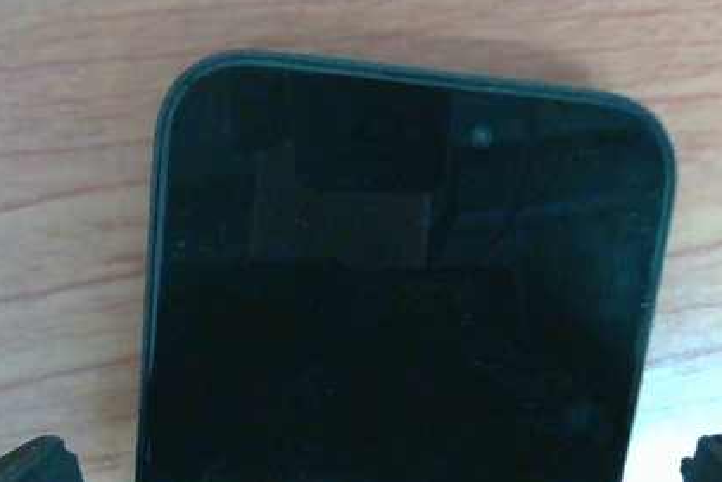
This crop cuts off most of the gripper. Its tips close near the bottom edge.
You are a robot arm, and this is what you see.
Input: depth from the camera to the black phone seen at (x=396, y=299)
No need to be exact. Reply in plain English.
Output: Estimated at 0.09 m.
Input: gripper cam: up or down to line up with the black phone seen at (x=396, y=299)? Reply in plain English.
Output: Nudge it up.
